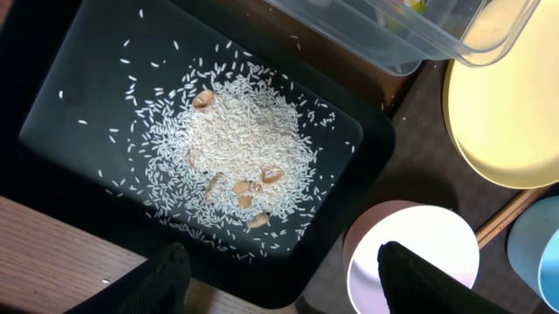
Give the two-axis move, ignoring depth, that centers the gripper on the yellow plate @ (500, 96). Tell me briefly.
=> Adjust 20.7 centimetres right and 0.7 centimetres up.
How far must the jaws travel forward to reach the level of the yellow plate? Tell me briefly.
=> 19.4 centimetres in the pointing direction.
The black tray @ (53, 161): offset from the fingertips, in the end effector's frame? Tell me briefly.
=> Go 18.5 centimetres left, 3.1 centimetres down and 13.2 centimetres forward.
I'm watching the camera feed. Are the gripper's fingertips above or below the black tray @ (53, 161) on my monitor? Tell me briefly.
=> The gripper's fingertips appear below the black tray @ (53, 161) in the image.
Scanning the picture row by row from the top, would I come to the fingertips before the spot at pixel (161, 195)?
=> No.
